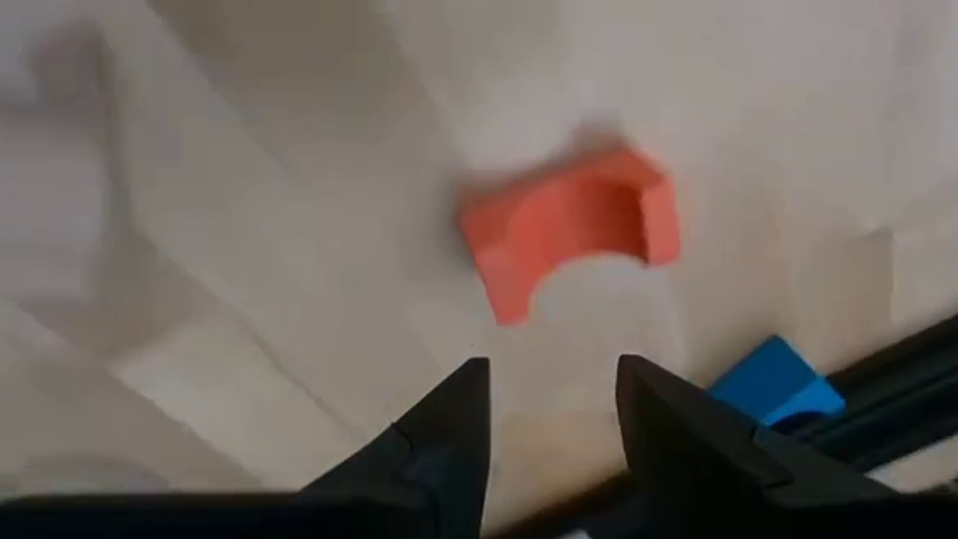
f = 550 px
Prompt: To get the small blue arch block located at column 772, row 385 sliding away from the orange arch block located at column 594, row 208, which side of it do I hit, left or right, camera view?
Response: left

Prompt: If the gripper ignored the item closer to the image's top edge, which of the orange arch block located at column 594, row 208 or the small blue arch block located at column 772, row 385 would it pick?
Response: the small blue arch block

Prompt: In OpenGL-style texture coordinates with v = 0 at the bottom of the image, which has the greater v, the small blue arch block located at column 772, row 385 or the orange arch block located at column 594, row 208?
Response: the orange arch block

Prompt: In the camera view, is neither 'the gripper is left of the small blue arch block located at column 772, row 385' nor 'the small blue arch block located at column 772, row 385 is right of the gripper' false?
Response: yes

